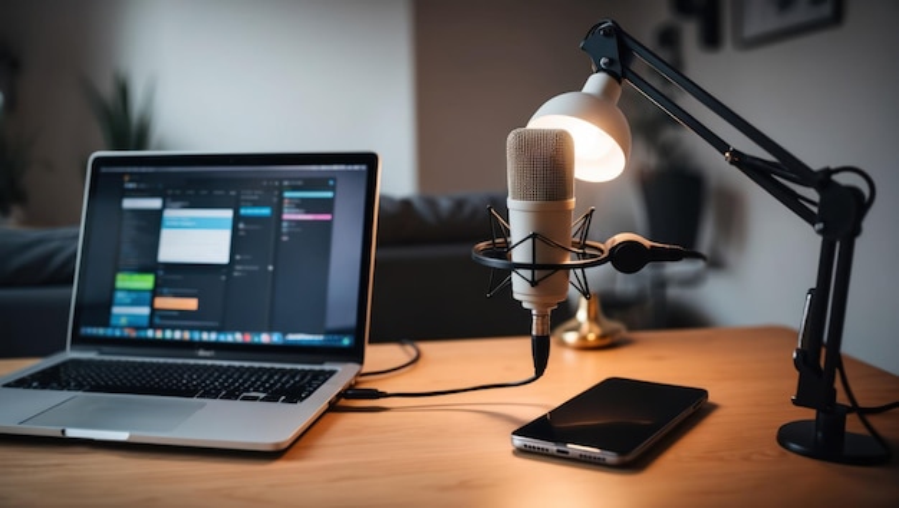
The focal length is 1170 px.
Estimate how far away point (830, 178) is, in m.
0.888
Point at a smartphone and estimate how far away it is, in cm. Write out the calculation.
Position in the image: (611, 421)
Edge pixels: (513, 445), (707, 396)
Apparent span = √((707 - 513)² + (445 - 396)²) = 200 px
True span ≈ 16.6 cm
Distance = focal length × true span / apparent span = 1170 × 16.6 / 200 = 97.1 cm
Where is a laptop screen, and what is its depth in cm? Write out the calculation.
Position in the image: (227, 251)
Edge pixels: (81, 257), (371, 243)
Apparent span = √((371 - 81)² + (257 - 243)²) = 290 px
True span ≈ 29.3 cm
Distance = focal length × true span / apparent span = 1170 × 29.3 / 290 = 118.2 cm
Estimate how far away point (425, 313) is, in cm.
169.4
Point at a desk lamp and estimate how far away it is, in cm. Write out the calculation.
Position in the image: (769, 175)
Edge pixels: (592, 29), (885, 459)
Apparent span = √((885 - 592)² + (459 - 29)²) = 520 px
True span ≈ 41.8 cm
Distance = focal length × true span / apparent span = 1170 × 41.8 / 520 = 94.0 cm
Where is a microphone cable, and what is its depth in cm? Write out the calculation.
Position in the image: (376, 393)
Edge pixels: (341, 393), (547, 360)
Apparent span = √((547 - 341)² + (393 - 360)²) = 209 px
True span ≈ 18.3 cm
Distance = focal length × true span / apparent span = 1170 × 18.3 / 209 = 102.4 cm
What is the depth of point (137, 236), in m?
1.210
